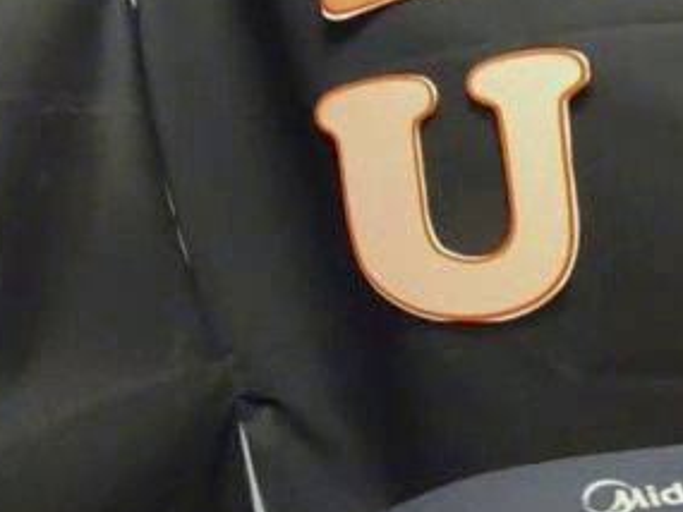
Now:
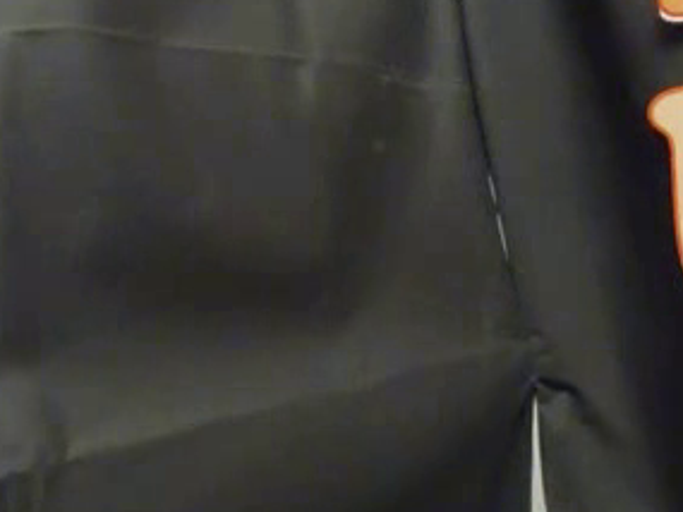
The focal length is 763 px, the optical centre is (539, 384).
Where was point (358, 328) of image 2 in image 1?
[37, 370]
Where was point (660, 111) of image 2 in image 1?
[326, 112]
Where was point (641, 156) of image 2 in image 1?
[314, 159]
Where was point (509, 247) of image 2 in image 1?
[192, 265]
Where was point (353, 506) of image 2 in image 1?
out of view
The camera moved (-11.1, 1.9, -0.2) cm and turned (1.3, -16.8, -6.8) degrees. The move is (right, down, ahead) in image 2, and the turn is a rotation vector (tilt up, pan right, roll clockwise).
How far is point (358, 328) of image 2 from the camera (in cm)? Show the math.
Same point in image 1: (37, 370)
Lens distortion: too large to triangulate
Depth by eye ≈ 82.5 cm
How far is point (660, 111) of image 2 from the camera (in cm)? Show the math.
Same point in image 1: (326, 112)
Lens distortion: too large to triangulate
Depth by eye ≈ 90.0 cm
